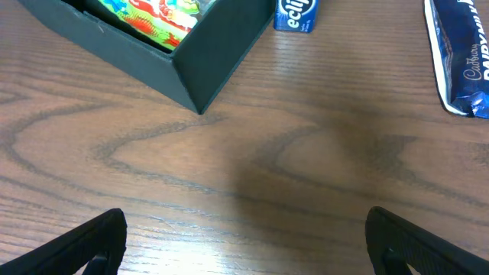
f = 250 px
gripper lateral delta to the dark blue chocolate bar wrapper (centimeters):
right 18
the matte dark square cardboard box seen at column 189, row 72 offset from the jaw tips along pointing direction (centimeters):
10
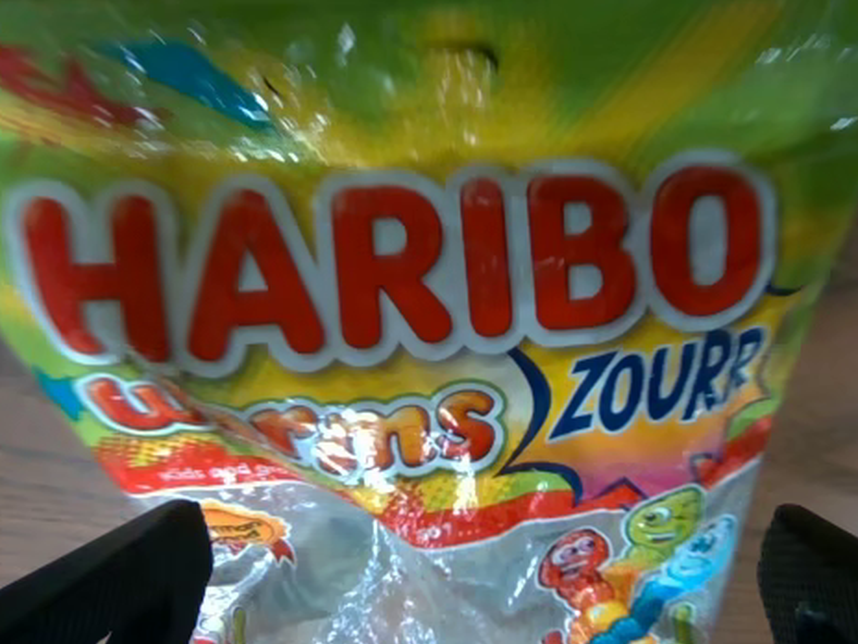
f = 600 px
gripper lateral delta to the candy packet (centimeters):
left 1
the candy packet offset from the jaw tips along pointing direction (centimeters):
1
